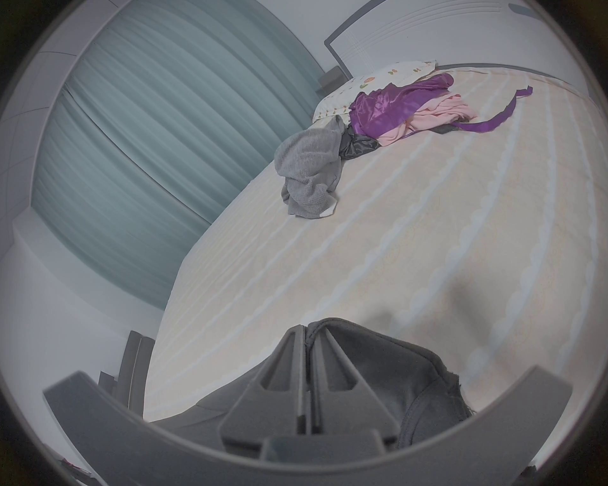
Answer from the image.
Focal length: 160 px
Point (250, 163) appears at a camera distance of 120.8 centimetres.
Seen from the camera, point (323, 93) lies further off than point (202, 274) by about 49.8 centimetres.
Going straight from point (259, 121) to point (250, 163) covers 34.6 centimetres.
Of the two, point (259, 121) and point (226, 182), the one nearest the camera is point (259, 121).
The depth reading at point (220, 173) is 116.4 centimetres.
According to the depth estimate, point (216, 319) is 33.8 centimetres from the camera.
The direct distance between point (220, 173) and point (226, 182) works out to 8.6 centimetres.
